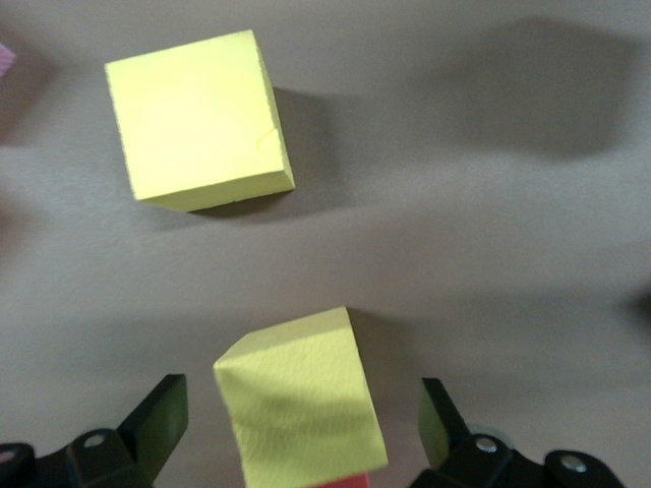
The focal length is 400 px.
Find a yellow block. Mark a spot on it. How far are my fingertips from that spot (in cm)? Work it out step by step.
Where the fingertips would meet: pixel (303, 397), depth ≈ 16.4 cm
Yellow block: pixel (292, 381), depth ≈ 15.9 cm
Forward = object depth - fingertip depth = 15.9 - 16.4 = -0.5 cm
Right of the fingertips ≈ -0.4 cm
Down from the fingertips ≈ -0.8 cm
Distance = √(forward² + right² + down²) = √((-0.5)² + (-0.4)² + (-0.8)²) = 1.0 cm
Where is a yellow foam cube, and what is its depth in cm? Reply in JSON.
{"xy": [195, 104], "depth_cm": 16.2}
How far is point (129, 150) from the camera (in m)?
0.16
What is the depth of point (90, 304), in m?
0.22
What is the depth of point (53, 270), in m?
0.22
